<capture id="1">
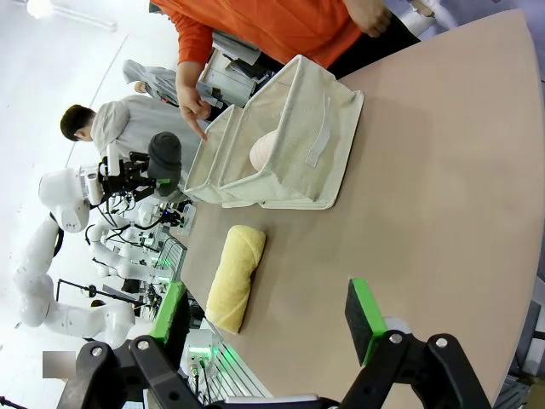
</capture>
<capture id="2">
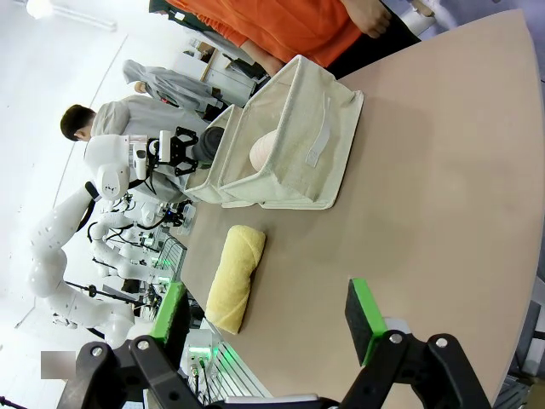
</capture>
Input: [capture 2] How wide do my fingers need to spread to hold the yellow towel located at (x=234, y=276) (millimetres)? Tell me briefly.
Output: It's about 77 mm across.
